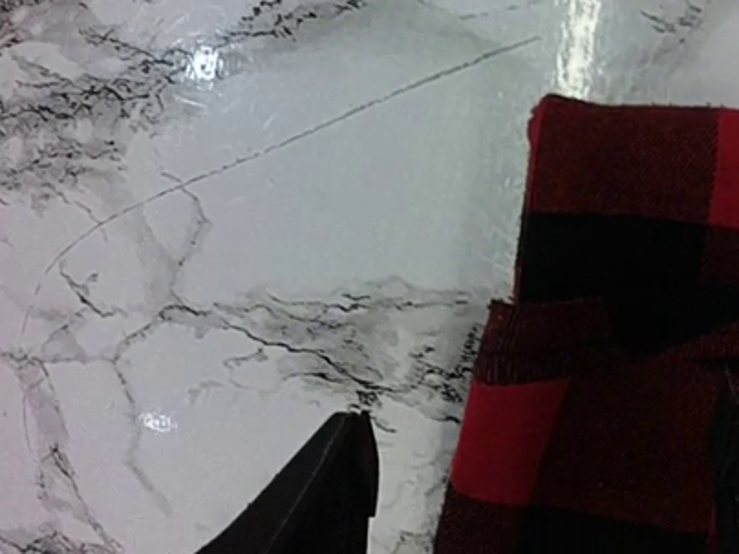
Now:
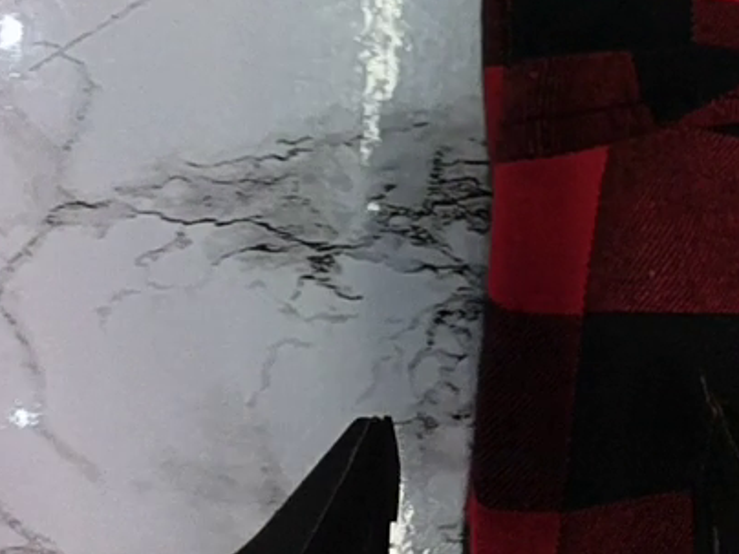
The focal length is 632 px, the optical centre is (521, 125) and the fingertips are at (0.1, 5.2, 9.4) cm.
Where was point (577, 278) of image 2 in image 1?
[526, 478]
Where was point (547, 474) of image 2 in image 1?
out of view
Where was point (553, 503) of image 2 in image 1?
out of view
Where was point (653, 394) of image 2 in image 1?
out of view
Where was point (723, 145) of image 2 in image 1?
[702, 379]
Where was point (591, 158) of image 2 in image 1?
[551, 386]
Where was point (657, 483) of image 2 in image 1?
out of view
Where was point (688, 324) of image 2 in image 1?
[627, 532]
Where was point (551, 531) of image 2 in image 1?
out of view
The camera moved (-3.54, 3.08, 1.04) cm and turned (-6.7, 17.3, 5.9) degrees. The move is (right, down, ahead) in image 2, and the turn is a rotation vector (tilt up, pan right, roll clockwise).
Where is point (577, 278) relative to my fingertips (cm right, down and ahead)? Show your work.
Match in image 1: (526, 478)
Lens distortion: large, but it has little effect on this depth
With the camera's turn undone = (526, 478) rotated by (6.7, -17.3, -5.9) degrees = (368, 404)
Disparity in x = 368 − 577 = -209 px
Pixels from centre = 368 − 521 = -153 px
Depth = (focal length × move right − pixels from centre × move ahead) ÷ disparity = (632 × (-3.54) − (-153) × 1.04) ÷ (-209) = (-2237.28 − (-159.12)) ÷ (-209) = -2078.16 ÷ (-209) = 9.9 cm
Right of the camera = (x − centre x) × depth ÷ focal length = (577 − 521) × 9.9 ÷ 632 = 0.9 cm
Down from the camera = (y − centre y) × depth ÷ focal length = (278 − 125) × 9.9 ÷ 632 = 2.4 cm
From the fingertips = (right, down, depth) − fingertips = (0.9, 2.4, 9.9) − (0.1, 5.2, 9.4) = (0.8, -2.8, 0.5) cm
Would closing now pinch that exact spot? no
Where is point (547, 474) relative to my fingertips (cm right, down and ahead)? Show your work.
Match in image 1: out of view, so can't triangulate
Depth ≈ 9.8 cm
Right of the camera ≈ 0.5 cm
Down from the camera ≈ 6.1 cm
From the fingertips = (right, down, depth) − fingertips = (0.5, 6.1, 9.8) − (0.1, 5.2, 9.4) = (0.4, 0.9, 0.4) cm
Would closing now pinch that exact spot? yes
